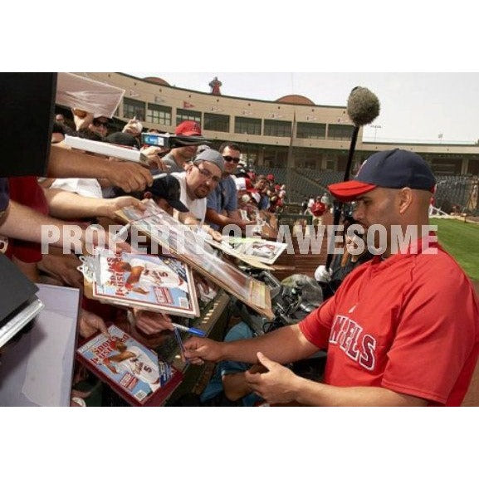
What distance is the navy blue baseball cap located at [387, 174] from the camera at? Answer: around 1623 mm
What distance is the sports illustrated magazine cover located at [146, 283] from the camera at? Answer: around 1425 mm
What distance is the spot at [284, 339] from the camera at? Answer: around 1855 mm
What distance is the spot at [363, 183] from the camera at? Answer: around 1655 mm
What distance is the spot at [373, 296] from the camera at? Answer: around 1587 mm
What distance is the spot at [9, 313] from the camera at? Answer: around 1193 mm
